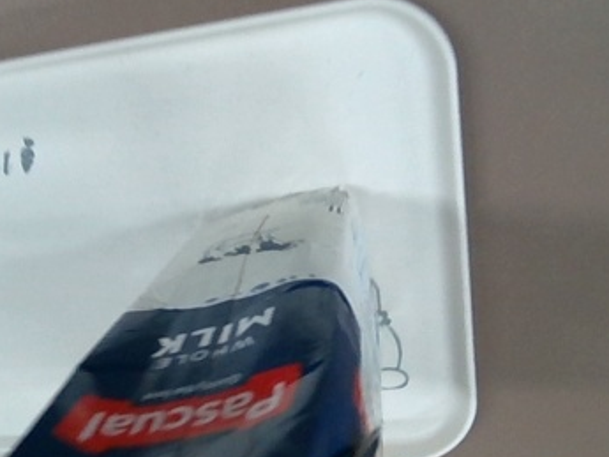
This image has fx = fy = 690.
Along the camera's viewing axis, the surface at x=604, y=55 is 28.1 cm out.
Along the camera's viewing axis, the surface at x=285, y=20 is 27.6 cm out.
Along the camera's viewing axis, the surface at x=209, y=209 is 30.2 cm out.
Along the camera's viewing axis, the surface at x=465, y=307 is 31.4 cm out.
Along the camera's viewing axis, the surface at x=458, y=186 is 29.6 cm out.
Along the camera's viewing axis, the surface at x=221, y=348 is 17.0 cm out.
